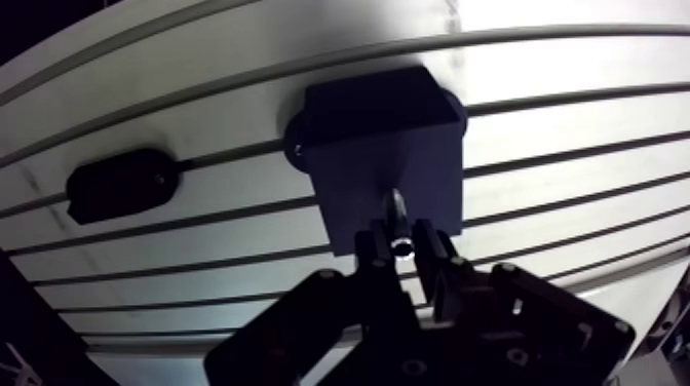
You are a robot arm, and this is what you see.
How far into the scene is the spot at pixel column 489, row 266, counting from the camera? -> I'd say 338 mm.
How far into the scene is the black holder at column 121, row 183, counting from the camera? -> I'd say 257 mm.
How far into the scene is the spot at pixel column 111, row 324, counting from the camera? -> I'd say 396 mm.
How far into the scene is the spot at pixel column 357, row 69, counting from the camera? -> I'd say 228 mm.
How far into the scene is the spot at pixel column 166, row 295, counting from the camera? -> I'd say 356 mm.
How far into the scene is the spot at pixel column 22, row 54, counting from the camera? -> I'd say 204 mm.
